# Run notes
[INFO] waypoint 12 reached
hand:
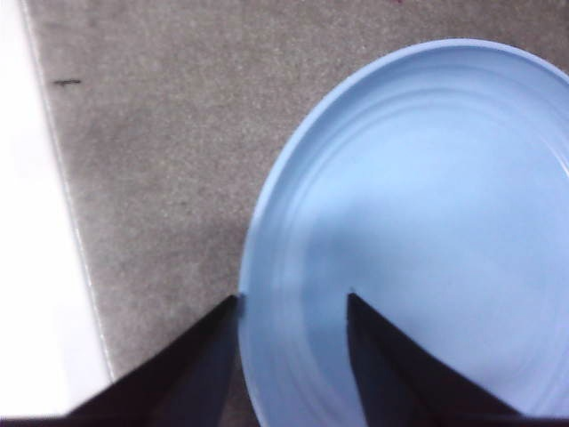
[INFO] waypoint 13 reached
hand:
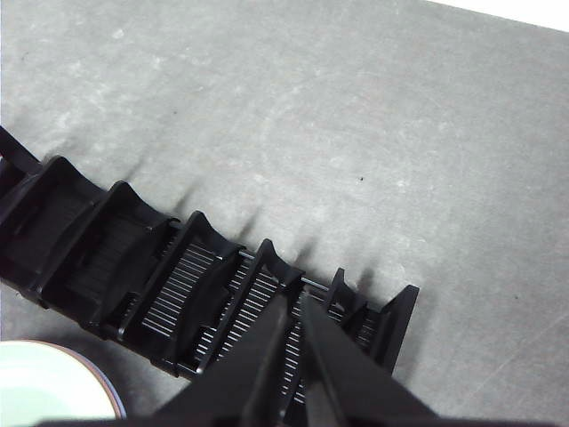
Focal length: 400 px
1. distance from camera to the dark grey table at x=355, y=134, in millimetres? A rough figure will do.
431 mm
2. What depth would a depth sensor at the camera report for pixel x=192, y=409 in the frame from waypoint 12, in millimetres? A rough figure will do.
82 mm
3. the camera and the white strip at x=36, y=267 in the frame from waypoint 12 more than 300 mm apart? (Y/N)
N
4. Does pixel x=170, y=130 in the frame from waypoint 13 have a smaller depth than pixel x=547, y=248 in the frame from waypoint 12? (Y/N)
N
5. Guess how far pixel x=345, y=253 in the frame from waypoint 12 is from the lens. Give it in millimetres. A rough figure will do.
159 mm
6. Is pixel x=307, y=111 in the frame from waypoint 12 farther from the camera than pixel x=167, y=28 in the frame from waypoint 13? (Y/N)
N
